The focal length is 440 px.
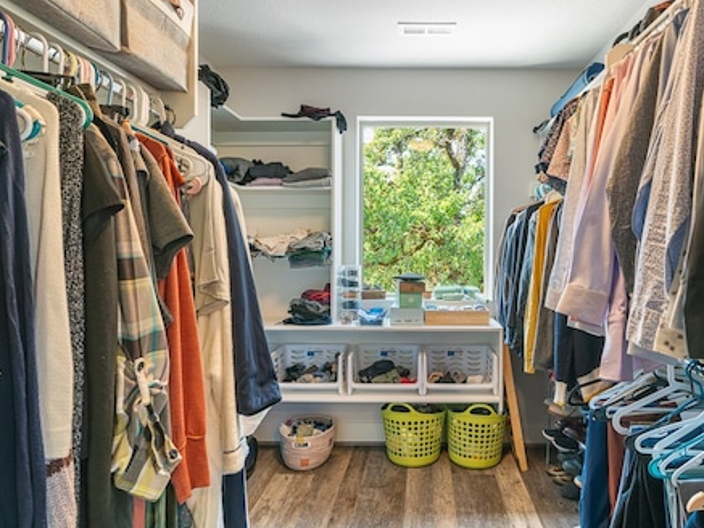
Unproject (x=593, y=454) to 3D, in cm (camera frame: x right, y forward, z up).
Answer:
(79, 135, -62)

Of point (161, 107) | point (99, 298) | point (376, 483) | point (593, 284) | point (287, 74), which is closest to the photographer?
point (99, 298)

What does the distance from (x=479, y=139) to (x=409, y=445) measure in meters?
1.91

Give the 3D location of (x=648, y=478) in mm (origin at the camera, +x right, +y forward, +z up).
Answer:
(710, 972, -514)

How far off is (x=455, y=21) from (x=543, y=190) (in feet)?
3.11

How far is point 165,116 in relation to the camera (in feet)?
4.29

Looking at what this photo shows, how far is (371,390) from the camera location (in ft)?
8.14

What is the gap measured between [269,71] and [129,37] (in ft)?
5.81

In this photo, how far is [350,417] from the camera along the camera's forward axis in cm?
273

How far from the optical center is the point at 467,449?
232cm

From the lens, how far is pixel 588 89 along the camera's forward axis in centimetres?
126

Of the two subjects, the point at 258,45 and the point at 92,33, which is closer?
the point at 92,33

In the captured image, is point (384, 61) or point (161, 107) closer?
point (161, 107)

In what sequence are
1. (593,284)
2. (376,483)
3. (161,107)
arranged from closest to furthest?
(593,284)
(161,107)
(376,483)

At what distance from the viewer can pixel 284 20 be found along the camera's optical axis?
2.16 m

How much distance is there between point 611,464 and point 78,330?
4.64 ft

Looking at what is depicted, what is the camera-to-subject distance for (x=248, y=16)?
2153 millimetres

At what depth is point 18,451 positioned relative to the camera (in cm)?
57

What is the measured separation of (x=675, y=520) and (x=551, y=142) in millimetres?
1227

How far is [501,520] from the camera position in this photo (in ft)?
6.16

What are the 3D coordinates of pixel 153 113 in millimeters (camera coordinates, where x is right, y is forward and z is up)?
(-564, 1368, 442)

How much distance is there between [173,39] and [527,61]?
1.98 m

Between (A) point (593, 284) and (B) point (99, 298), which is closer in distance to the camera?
(B) point (99, 298)
